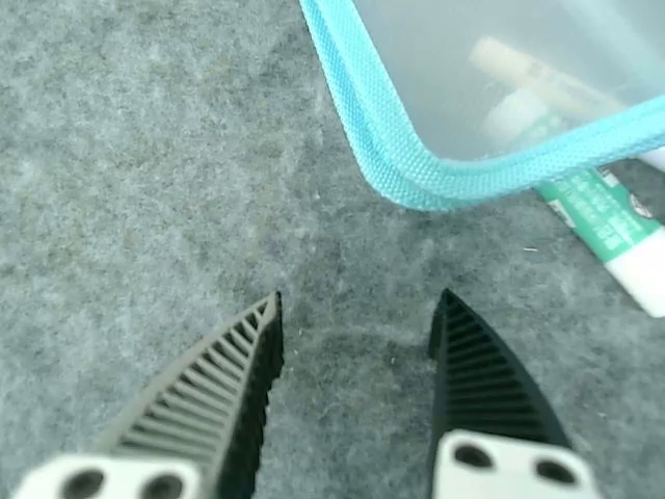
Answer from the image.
1. Pixel (185, 299) is further than pixel (352, 59) by how much?
Approximately 0.024 metres
2. Could you work out the distance between pixel (452, 384) and pixel (129, 396)?
Approximately 0.100 metres
3. Estimate the camera's range to pixel (452, 384).
Approximately 0.094 metres
